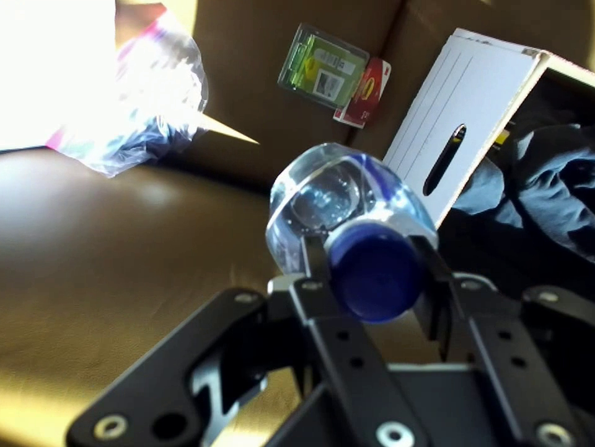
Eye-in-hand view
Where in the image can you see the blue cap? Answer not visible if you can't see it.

(375, 276)

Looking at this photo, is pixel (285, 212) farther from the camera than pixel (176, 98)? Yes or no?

no

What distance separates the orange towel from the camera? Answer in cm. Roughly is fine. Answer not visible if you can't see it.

not visible

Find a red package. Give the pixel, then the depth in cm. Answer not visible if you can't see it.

(372, 87), 75 cm

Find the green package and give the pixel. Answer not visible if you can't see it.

(329, 65)

